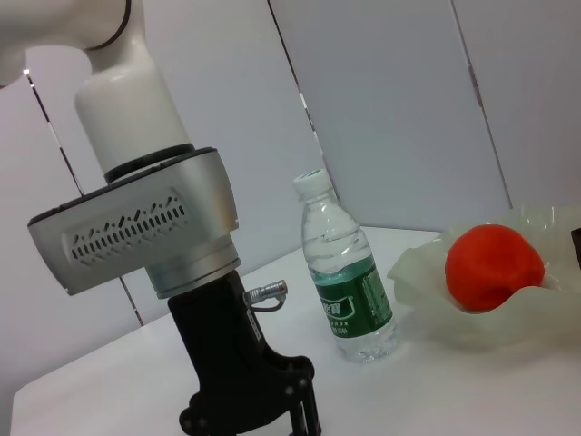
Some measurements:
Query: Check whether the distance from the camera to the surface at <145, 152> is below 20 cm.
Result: No
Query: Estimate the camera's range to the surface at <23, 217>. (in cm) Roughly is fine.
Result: 81 cm
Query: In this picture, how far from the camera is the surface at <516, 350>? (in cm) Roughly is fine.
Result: 44 cm
